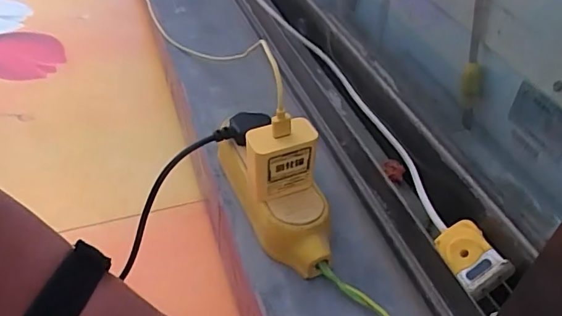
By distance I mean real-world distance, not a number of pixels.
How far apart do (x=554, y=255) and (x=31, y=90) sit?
69.8cm

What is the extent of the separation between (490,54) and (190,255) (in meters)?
0.37

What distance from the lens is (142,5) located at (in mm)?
914

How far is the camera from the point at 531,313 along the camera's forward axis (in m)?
0.25

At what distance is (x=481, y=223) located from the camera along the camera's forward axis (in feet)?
1.09

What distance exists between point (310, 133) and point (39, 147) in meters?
0.44

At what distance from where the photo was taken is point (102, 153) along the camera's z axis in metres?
0.63

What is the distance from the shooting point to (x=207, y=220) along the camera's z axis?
1.715 feet

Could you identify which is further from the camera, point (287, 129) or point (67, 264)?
point (287, 129)

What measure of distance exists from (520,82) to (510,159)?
0.240 ft

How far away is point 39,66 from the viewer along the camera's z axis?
712 millimetres

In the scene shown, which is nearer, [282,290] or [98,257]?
[98,257]

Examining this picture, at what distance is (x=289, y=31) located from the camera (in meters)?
0.53

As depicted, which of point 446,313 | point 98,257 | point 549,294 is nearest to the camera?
point 549,294

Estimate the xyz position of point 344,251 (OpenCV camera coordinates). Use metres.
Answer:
(0.052, 0.077, 0.395)

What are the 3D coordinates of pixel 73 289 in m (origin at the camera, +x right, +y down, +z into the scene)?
(-0.109, 0.069, 0.252)

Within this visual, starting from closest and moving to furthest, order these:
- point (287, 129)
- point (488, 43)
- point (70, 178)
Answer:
point (287, 129) → point (488, 43) → point (70, 178)

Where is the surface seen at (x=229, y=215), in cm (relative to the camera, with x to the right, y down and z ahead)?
(-4.4, 4.9, 40.5)

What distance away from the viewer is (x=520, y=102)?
0.44 meters

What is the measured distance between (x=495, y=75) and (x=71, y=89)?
575mm

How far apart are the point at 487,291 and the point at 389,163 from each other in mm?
142

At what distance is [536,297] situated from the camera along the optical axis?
0.807 ft
